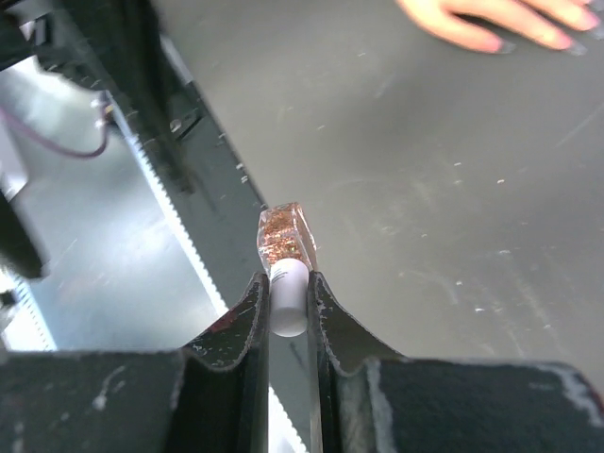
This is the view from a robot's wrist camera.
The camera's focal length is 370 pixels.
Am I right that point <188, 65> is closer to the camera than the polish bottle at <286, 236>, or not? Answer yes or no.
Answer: No.
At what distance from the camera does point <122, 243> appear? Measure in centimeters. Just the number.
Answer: 52.6
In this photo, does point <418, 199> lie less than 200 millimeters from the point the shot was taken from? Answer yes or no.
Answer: No.
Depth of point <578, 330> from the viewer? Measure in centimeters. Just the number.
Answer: 31.3
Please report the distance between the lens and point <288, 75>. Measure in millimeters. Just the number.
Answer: 402
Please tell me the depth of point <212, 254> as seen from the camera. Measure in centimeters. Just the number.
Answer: 46.1
